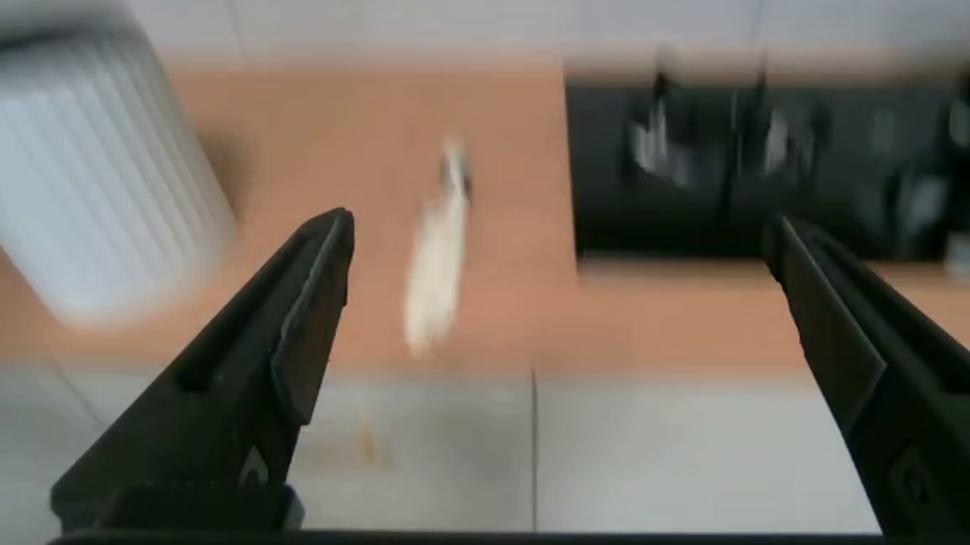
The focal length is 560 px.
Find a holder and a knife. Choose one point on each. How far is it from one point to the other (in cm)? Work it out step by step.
Holder: at (95, 166), depth ~ 38.5 cm
Knife: at (436, 250), depth ~ 50.5 cm
Gap in the image plane ~ 22.8 cm
Depth gap = 50.5 - 38.5 = 12.0 cm
Distance = sqrt(gap in the image plane**2 + depth gap**2) = sqrt(22.8**2 + 12.0**2) = 25.8 cm
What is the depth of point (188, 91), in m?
0.782
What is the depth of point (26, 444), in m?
0.551
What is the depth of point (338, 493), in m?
0.631
